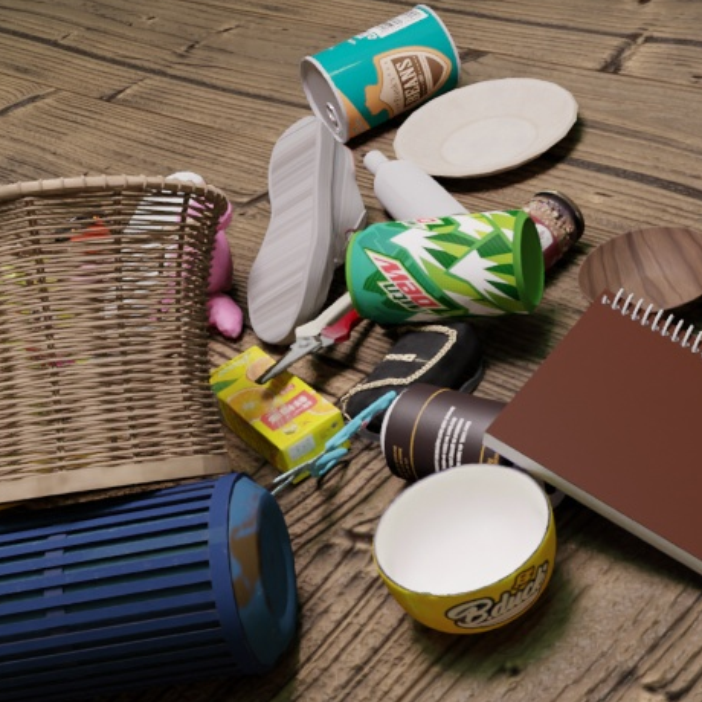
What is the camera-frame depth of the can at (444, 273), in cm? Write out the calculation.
Edges: (345, 280), (545, 261)
Real size across the line of sight ~ 16.1 cm
Size in the image = sqrt((545 - 345)**2 + (280 - 261)**2) = 201 px
Focal length ~ 1400 px
Depth = focal length * real size / size in the image = 1400 * 16.1 / 201 = 112.1 cm
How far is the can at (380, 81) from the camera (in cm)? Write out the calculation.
Edges: (310, 107), (452, 39)
Real size across the line of sight ~ 16.9 cm
Size in the image = sqrt((452 - 310)**2 + (107 - 39)**2) = 157 px
Depth = focal length * real size / size in the image = 1400 * 16.9 / 157 = 150.7 cm
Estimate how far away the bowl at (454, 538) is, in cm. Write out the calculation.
Edges: (373, 548), (556, 548)
Real size across the line of sight ~ 11.8 cm
Size in the image = 556 - 373 = 183 px
Depth = focal length * real size / size in the image = 1400 * 11.8 / 183 = 90.3 cm
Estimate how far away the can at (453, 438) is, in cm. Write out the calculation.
Edges: (386, 463), (511, 463)
Real size across the line of sight ~ 8.8 cm
Size in the image = 511 - 386 = 125 px
Depth = focal length * real size / size in the image = 1400 * 8.8 / 125 = 98.6 cm
